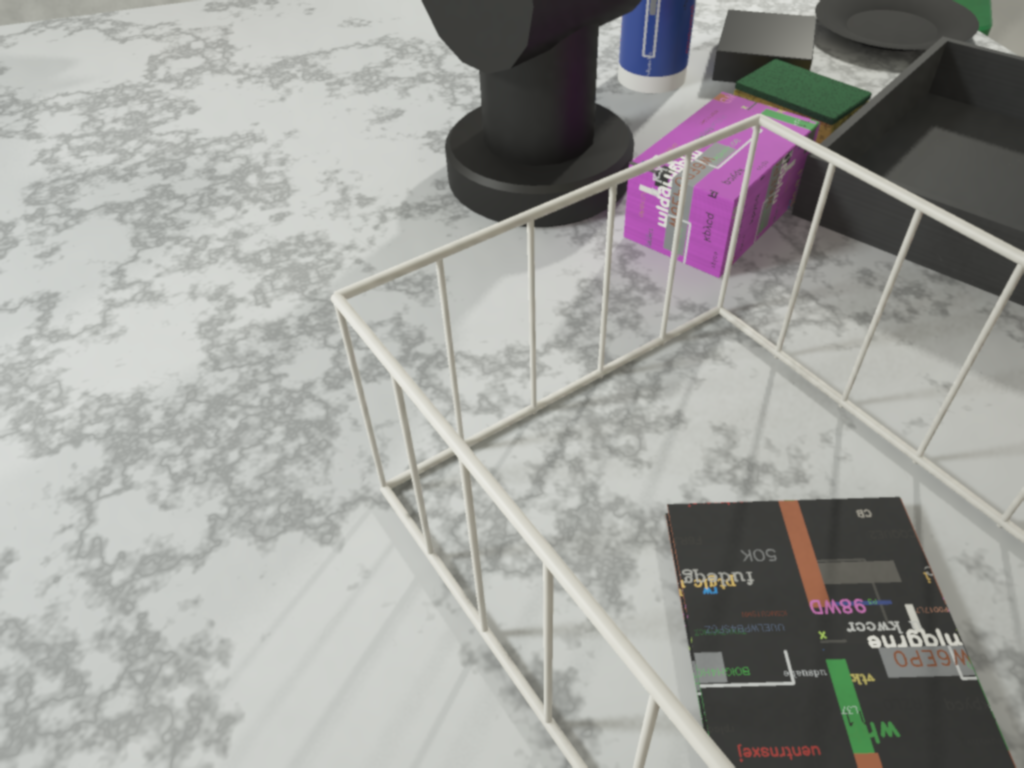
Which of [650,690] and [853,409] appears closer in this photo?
[650,690]

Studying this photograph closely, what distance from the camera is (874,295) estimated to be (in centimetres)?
51.6

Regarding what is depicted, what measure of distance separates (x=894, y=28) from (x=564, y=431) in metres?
0.611

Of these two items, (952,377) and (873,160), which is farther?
(873,160)

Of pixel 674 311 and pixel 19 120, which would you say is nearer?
pixel 674 311

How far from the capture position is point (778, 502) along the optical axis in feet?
1.302

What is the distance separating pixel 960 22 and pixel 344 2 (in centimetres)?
63.3

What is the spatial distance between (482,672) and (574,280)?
0.276 m

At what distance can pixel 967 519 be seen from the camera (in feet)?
1.303

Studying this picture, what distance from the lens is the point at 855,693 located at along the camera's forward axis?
0.331 meters

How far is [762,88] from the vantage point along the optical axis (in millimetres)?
657

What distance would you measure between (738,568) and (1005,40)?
300.9 cm

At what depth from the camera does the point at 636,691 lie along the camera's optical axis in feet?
1.126

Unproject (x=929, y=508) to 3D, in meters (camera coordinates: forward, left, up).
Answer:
(0.402, -0.211, -0.063)

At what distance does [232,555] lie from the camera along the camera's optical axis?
39.7 centimetres

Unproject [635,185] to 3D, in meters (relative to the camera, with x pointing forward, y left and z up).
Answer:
(0.531, -0.083, 0.133)

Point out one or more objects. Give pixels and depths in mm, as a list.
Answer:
- box (717, 184): 501 mm
- sponge (803, 94): 648 mm

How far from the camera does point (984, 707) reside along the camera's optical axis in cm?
32.5
